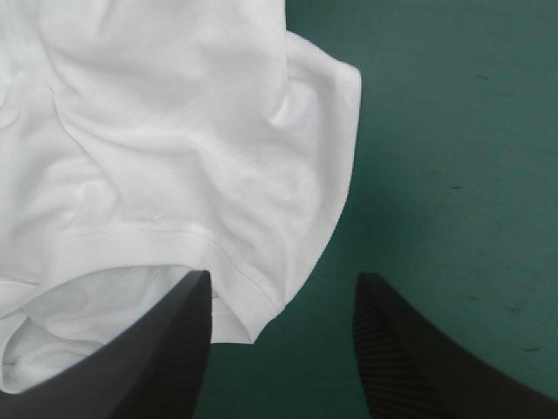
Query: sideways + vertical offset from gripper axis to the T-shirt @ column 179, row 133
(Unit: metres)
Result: 0.056 metres to the left, 0.019 metres up.
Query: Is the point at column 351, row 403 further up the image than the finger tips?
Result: No.
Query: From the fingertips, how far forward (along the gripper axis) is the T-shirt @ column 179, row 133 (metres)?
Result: Approx. 0.128 metres.
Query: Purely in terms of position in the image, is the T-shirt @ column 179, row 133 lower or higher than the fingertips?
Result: Higher.
